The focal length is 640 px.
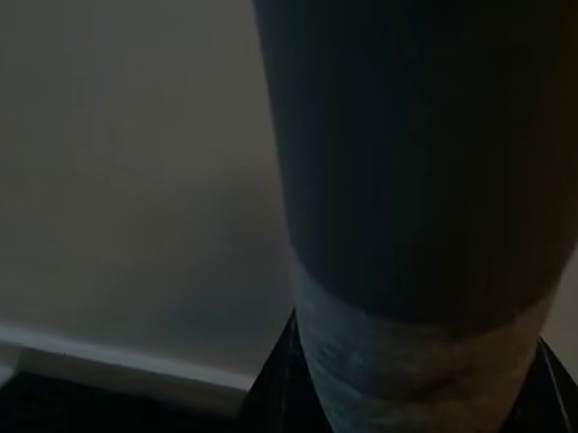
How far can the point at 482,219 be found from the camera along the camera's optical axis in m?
0.06

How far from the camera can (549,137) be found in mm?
54

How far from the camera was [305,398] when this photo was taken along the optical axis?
68mm

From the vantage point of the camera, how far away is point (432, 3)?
0.162ft

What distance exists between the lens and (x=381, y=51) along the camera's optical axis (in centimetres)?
5.2

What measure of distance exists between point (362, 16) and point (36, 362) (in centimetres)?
90.6

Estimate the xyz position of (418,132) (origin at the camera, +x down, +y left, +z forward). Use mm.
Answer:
(-7, -11, 55)

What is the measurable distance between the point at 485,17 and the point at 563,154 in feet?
0.05

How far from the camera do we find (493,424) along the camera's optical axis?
6.3 cm

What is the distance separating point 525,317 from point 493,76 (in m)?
0.02

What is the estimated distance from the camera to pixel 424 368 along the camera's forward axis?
0.06 metres

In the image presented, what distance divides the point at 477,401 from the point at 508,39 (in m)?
0.03

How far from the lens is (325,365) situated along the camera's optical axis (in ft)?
0.20

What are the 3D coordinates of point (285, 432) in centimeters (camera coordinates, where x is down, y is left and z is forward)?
(2.2, 0.0, 6.3)

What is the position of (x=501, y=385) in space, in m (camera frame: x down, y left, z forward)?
(0.017, -0.021, 0.060)

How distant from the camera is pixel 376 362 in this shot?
0.189ft

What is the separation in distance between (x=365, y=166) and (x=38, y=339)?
2.824 ft
